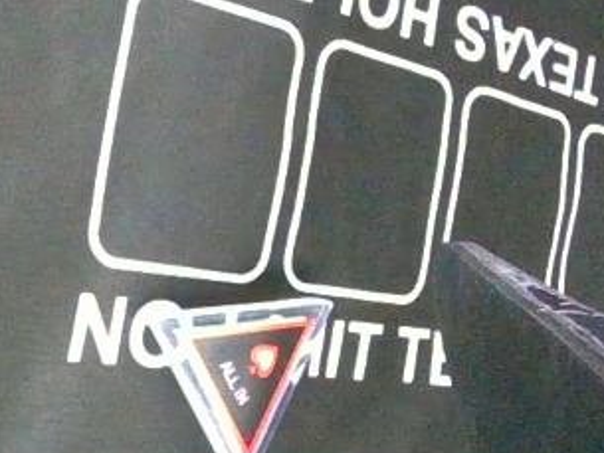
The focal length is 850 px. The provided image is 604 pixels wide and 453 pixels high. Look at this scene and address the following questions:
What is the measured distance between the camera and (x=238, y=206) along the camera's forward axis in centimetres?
29.6

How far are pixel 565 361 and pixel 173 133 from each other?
0.20 meters

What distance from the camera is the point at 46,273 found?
0.26 m

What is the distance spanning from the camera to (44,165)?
0.25 metres

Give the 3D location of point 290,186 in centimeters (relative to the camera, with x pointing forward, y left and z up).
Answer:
(30.9, 0.6, 1.5)

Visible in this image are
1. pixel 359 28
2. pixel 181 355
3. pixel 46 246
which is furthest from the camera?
pixel 359 28

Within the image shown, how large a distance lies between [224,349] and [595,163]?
219 millimetres

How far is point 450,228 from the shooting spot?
36.2 cm

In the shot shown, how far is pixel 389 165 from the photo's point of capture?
0.34m

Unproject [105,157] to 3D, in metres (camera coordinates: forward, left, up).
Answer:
(0.264, 0.063, 0.022)

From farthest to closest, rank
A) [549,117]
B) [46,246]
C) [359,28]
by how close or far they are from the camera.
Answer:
[549,117]
[359,28]
[46,246]

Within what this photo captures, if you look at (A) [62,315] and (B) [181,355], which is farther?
(B) [181,355]

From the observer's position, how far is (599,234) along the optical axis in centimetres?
42.3

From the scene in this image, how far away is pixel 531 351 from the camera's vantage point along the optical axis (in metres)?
0.11

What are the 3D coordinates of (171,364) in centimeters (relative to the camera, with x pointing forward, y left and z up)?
(28.4, 4.5, -4.6)

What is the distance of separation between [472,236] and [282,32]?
4.99 inches

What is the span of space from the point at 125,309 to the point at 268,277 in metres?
0.06

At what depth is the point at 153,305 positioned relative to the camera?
279 millimetres

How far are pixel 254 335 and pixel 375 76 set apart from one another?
0.361ft

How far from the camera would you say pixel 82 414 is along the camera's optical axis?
0.27m

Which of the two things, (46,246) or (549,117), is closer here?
(46,246)

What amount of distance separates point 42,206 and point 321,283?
0.373 feet
